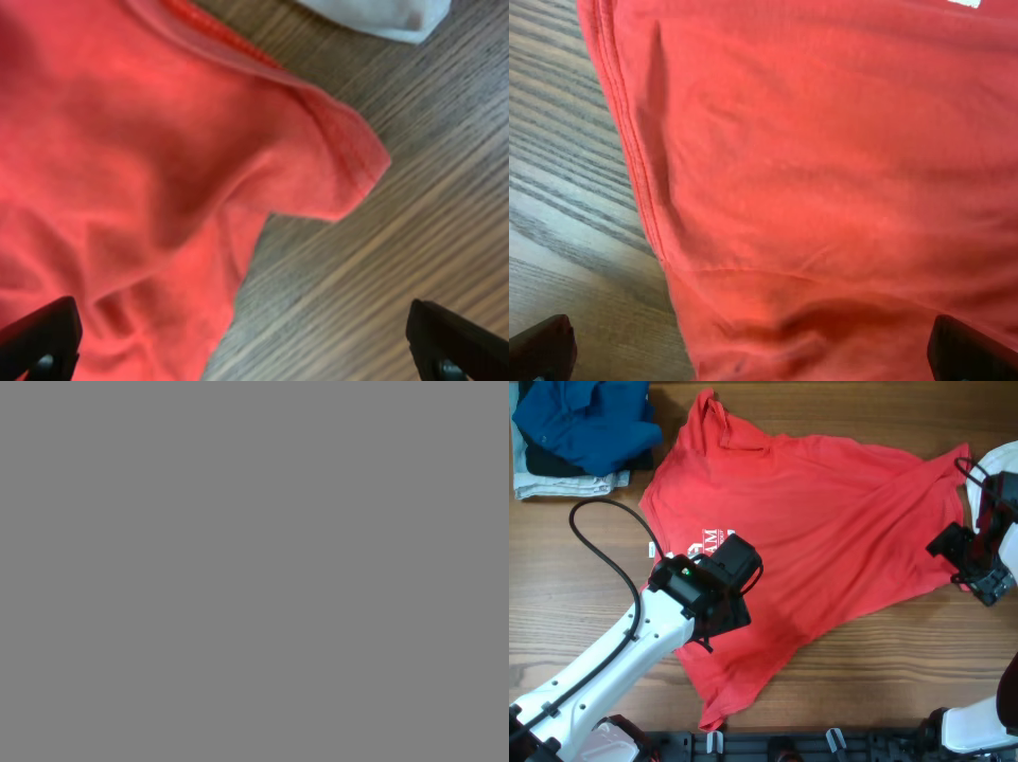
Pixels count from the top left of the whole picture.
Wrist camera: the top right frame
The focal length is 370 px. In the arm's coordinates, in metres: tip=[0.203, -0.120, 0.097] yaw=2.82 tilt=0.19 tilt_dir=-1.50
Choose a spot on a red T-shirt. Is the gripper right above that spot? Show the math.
Red T-shirt: at (635, 171)
Where the gripper would land: (767, 209)
Gap right in the image: about -0.072 m
Gap up in the image: about 0.020 m
Image right, in the arm's axes = (cos(yaw), sin(yaw)) = (cos(2.82), sin(2.82)) = (-0.949, 0.316)
Image up, in the arm's axes = (-sin(yaw), cos(yaw)) = (-0.316, -0.949)
Move = gap right * image right + gap up * image up = -0.072 * (-0.949, 0.316) + 0.020 * (-0.316, -0.949) = (0.062, -0.042) m
Goal = tip + move = (0.203, -0.120) + (0.062, -0.042) = (0.265, -0.162) m
Distance to move = sqrt(0.062^2 + (-0.042)^2) = 0.075 m
Lined up (within 0.02 m)? 0.075 >= 0.02, so no
